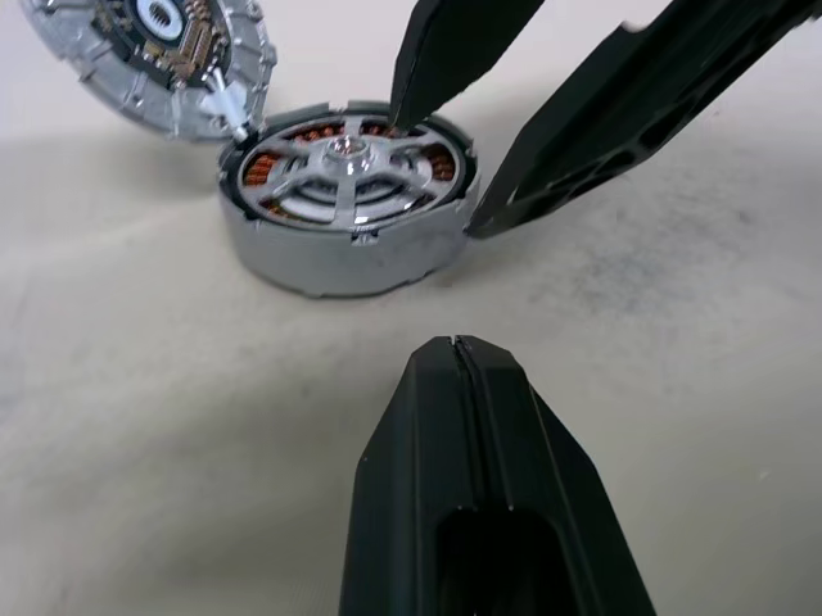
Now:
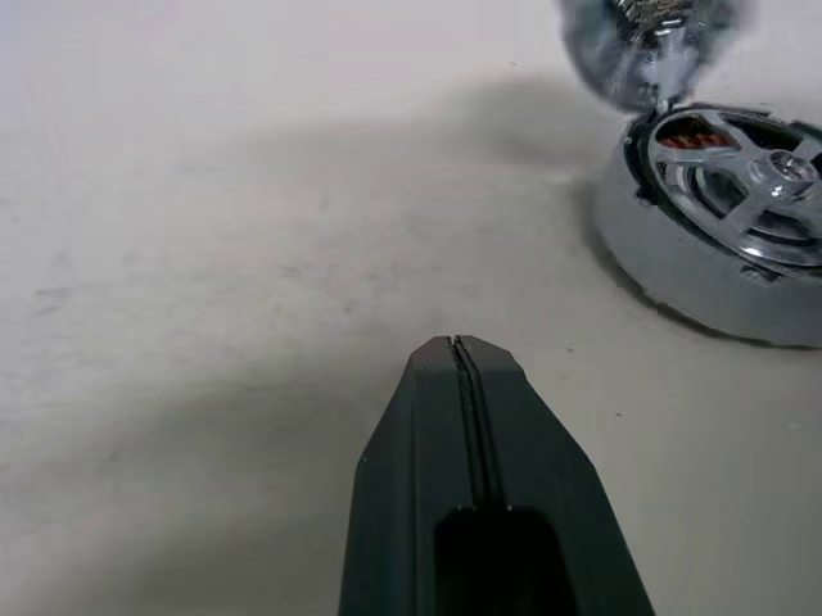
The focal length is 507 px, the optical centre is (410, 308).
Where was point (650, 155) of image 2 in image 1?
moved
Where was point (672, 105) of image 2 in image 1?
moved
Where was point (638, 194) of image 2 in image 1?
moved
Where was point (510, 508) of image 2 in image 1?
on the gripper
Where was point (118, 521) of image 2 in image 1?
out of view
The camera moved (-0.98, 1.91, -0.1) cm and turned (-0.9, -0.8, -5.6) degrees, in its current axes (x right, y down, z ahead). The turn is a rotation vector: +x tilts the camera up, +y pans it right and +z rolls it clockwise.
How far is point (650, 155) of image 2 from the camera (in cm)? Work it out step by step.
In image 1: it moved, so can't triangulate
Depth ≈ 14.5 cm
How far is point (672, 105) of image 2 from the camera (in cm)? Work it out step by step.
In image 1: it moved, so can't triangulate
Depth ≈ 16.4 cm
